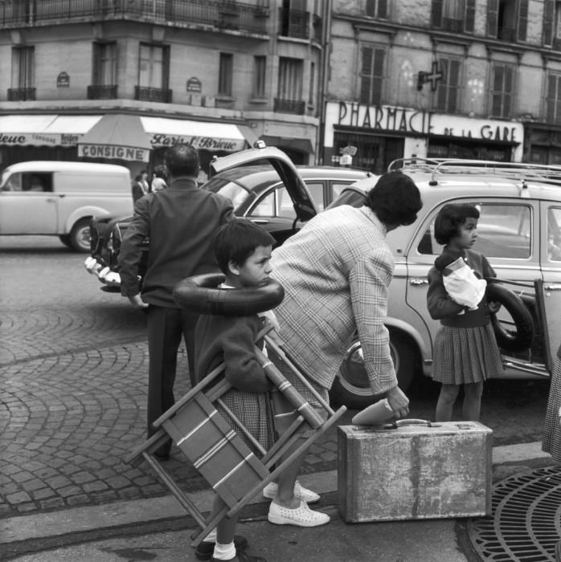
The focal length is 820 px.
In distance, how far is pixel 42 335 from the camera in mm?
8273

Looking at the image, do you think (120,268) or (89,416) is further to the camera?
(89,416)

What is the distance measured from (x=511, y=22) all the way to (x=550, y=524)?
37.0m

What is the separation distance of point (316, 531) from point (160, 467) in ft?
3.32

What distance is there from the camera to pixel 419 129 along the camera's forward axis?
3484cm

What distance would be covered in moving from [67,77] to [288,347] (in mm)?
29958

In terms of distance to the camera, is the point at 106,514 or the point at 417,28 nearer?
the point at 106,514

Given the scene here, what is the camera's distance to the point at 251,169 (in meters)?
9.37

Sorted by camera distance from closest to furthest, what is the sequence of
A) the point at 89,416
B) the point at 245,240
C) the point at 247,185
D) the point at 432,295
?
the point at 245,240 → the point at 432,295 → the point at 89,416 → the point at 247,185

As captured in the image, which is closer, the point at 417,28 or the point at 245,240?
the point at 245,240

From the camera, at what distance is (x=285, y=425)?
3.41m

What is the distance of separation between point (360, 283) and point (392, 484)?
1.04 meters

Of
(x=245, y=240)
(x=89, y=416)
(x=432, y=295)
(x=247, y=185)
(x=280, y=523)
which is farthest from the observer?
(x=247, y=185)

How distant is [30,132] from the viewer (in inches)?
1209

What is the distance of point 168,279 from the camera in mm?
4691

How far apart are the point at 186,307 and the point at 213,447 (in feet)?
1.90

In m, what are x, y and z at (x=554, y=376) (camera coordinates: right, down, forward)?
(1.28, 0.45, 3.83)

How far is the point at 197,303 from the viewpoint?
10.7 ft

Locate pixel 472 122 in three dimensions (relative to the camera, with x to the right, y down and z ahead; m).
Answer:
(8.41, -6.96, 35.94)

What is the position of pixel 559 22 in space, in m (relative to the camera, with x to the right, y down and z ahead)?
(13.18, -12.23, 38.66)

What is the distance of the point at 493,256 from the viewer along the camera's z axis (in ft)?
19.8

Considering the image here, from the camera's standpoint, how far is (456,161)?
668cm

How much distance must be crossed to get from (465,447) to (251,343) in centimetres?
142
